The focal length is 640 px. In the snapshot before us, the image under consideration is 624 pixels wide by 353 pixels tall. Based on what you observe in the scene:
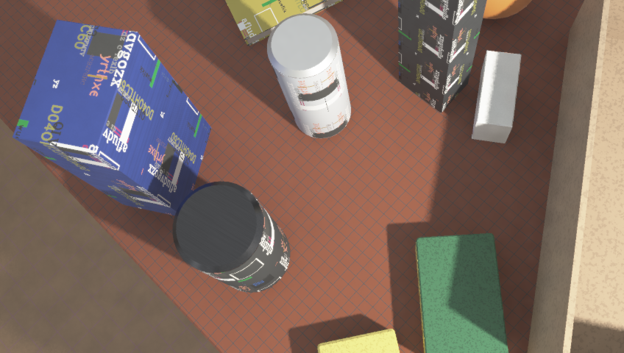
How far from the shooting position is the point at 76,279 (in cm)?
150.0

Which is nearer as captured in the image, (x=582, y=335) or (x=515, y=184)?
(x=582, y=335)

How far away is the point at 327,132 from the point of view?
0.57 meters

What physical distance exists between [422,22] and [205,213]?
207 mm

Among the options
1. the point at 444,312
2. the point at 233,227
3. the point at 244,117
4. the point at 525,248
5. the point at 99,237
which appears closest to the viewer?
the point at 233,227

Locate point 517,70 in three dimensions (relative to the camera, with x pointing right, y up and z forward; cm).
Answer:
(17.3, 8.9, 53.8)

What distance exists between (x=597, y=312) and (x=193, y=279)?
13.21 inches

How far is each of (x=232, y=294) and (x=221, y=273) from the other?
0.11m

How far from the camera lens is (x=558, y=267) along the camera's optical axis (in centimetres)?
45.1

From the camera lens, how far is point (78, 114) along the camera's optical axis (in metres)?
0.42

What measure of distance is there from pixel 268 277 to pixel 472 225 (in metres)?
0.18

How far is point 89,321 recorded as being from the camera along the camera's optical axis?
146.6 cm

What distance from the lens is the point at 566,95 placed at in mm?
540

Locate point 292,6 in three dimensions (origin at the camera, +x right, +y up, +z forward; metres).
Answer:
(-0.019, 0.163, 0.617)

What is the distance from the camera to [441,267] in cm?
50.6

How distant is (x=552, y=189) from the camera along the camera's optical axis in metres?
0.53
